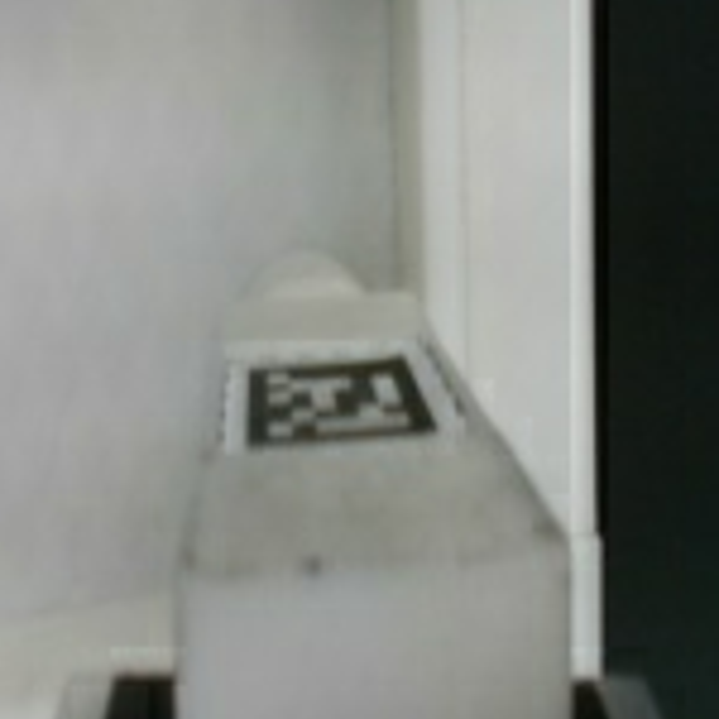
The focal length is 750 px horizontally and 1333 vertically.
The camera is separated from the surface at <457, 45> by twelve centimetres.
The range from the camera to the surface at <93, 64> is thirteen centimetres.
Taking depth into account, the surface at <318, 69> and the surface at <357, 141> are one centimetre apart.
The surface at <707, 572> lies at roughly sixteen centimetres from the camera.
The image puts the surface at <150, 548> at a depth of fifteen centimetres.
